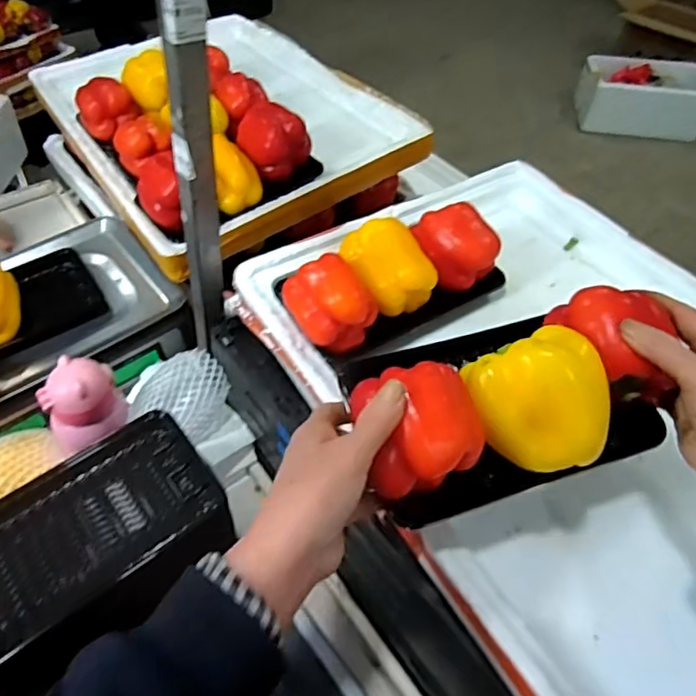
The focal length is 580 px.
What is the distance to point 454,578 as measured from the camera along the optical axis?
0.458 metres

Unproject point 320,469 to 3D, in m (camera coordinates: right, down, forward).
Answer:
(-0.018, 0.070, 0.351)

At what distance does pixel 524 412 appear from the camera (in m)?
0.419

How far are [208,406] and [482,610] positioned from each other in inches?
14.29

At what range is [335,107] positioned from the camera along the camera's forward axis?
0.926 m

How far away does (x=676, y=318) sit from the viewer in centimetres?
46.4

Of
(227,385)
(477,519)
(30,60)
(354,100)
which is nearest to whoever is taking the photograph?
(477,519)

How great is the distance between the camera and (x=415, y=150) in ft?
2.625

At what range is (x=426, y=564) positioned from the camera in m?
0.482

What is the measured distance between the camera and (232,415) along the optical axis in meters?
0.721

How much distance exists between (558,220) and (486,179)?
0.107 meters

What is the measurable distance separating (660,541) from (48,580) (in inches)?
20.33

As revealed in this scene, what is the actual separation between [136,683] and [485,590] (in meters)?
0.274

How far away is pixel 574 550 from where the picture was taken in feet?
1.673

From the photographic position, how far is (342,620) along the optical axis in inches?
24.90

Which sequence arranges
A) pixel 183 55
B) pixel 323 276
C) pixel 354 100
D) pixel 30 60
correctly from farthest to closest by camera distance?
pixel 30 60
pixel 354 100
pixel 323 276
pixel 183 55

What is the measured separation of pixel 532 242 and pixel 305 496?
0.528 meters

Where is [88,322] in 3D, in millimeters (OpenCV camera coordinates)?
(-359, -37, 771)

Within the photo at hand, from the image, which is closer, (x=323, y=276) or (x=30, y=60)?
(x=323, y=276)

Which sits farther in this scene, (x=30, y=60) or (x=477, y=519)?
(x=30, y=60)

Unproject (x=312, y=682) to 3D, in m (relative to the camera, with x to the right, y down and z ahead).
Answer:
(-0.033, 0.279, 0.510)

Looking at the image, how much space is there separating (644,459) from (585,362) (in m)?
0.201

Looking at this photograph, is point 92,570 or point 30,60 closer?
point 92,570
